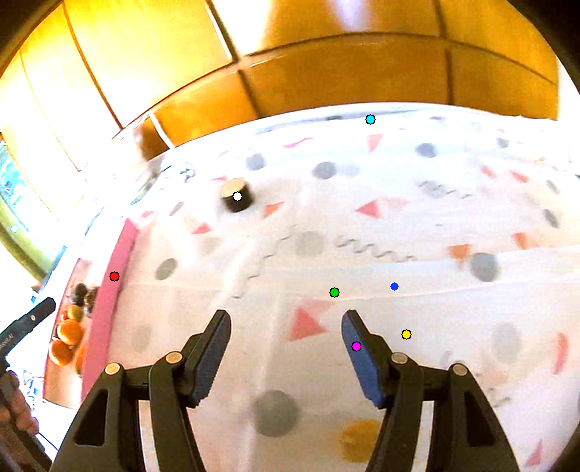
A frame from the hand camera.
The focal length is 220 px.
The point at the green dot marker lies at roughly 15.8 cm from the camera.
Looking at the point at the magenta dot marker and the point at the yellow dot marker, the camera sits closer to the point at the magenta dot marker.
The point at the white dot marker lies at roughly 23.7 cm from the camera.
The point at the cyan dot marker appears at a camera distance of 30.9 cm.
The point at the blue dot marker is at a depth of 14.6 cm.
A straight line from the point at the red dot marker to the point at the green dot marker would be 26.4 cm long.
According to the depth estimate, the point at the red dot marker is 22.5 cm from the camera.
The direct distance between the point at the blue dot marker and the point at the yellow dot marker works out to 3.7 cm.
